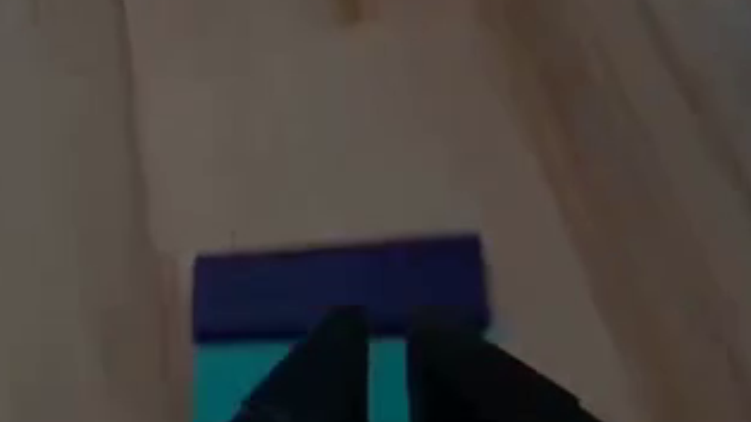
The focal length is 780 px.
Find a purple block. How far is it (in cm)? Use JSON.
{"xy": [263, 294], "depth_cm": 20.0}
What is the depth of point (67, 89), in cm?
25.9
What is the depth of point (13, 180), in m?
0.244
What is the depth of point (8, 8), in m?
0.281
